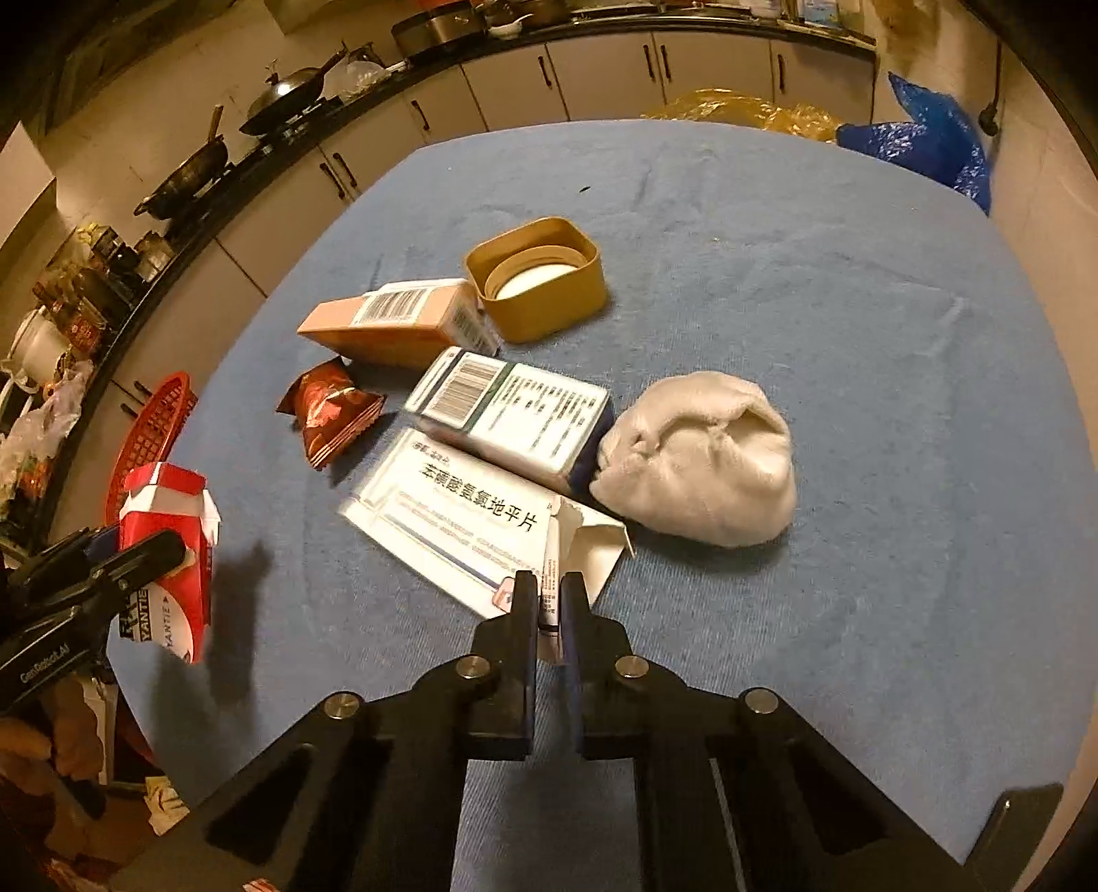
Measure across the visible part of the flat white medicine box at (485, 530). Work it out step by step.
Physical span ≈ 5.1 cm
Edge pixels: (444, 591), (521, 478)
Apparent span = √((521 - 444)² + (591 - 478)²) = 137 px
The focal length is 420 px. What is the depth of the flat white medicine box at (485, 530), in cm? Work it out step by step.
Distance = focal length · physical span / apparent span = 420 · 5.1 / 137 = 15.6 cm
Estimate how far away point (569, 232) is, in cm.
20.3
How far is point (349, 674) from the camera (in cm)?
15.2
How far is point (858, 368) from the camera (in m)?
0.151
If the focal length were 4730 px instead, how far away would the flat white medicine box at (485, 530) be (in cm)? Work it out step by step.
Distance = focal length · physical span / apparent span = 4730 · 5.1 / 137 = 176.1 cm
